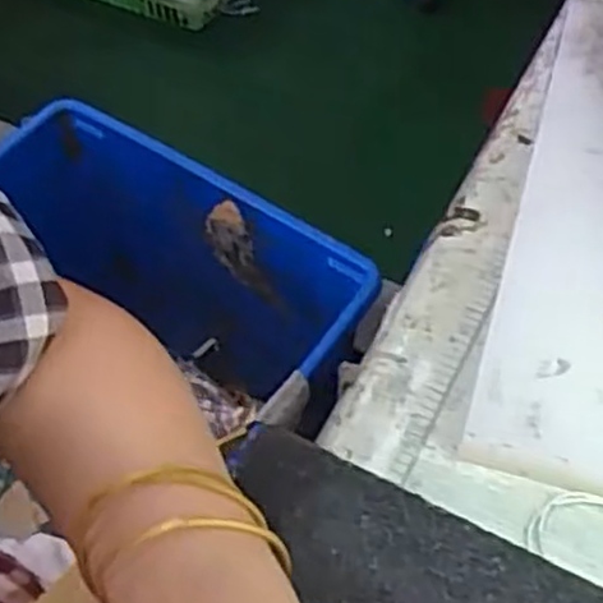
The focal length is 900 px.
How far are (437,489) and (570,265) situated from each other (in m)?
0.13

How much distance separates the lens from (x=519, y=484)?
392 mm

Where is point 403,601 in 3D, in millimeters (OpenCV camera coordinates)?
(40, 117, 344)

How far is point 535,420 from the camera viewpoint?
1.235 ft

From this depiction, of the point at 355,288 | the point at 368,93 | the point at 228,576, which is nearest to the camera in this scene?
the point at 228,576

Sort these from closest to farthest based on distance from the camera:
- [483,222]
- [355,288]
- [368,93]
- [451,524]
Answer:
[451,524] < [483,222] < [355,288] < [368,93]

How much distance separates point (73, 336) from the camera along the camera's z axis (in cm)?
33.4

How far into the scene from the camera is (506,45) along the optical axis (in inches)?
58.72

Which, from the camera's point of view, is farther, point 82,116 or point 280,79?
point 280,79

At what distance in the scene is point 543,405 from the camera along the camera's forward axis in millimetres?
380

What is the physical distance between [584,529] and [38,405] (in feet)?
0.76

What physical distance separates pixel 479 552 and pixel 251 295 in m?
0.62

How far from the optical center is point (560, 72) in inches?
19.50

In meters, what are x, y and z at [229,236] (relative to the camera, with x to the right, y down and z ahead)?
(-0.069, -0.063, 0.887)

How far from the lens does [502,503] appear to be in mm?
388

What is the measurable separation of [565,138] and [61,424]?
299mm

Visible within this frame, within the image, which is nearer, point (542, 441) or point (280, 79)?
point (542, 441)

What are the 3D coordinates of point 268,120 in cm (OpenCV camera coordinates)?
(-4.9, -28.4, 142.8)

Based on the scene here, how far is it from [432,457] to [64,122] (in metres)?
0.62

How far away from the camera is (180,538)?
0.27 m

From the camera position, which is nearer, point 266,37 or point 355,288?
point 355,288

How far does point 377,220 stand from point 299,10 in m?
0.47

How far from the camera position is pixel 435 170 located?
1.38m
